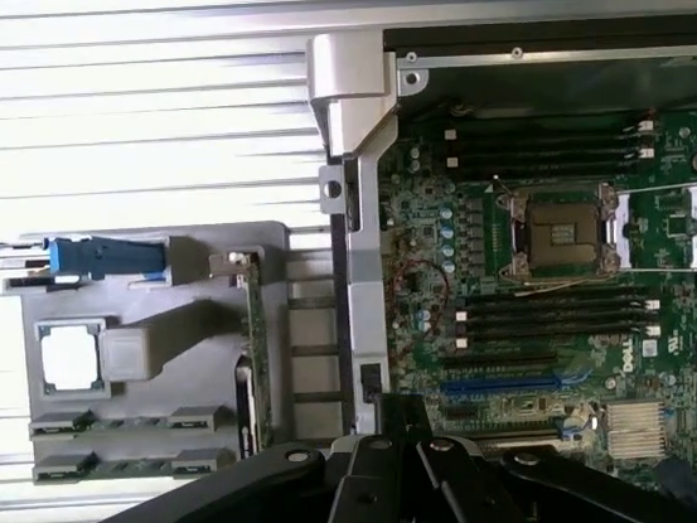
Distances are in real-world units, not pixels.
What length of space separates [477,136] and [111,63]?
297mm

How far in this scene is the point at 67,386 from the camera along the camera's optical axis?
1.307ft

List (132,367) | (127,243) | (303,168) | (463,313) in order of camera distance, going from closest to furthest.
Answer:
(132,367) → (127,243) → (463,313) → (303,168)

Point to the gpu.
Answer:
(250, 328)

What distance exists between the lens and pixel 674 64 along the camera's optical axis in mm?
274

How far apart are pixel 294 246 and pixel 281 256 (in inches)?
0.54

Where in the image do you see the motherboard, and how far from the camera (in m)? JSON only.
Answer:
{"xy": [564, 295], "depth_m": 0.382}

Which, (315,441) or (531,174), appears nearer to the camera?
(531,174)

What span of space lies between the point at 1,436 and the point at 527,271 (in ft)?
1.50

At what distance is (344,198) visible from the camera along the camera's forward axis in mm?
251

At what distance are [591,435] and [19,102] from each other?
0.54m

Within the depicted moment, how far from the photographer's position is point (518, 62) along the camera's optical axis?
0.23 m

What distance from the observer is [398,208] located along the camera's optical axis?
0.39 m

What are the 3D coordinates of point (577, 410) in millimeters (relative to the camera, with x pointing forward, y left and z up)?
(386, -183, -119)

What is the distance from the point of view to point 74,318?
407 mm

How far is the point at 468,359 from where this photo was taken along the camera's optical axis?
385 millimetres

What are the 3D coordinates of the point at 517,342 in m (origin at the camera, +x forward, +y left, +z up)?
(0.385, -0.133, -0.064)

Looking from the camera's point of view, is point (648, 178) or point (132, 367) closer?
point (132, 367)

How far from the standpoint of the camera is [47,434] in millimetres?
390
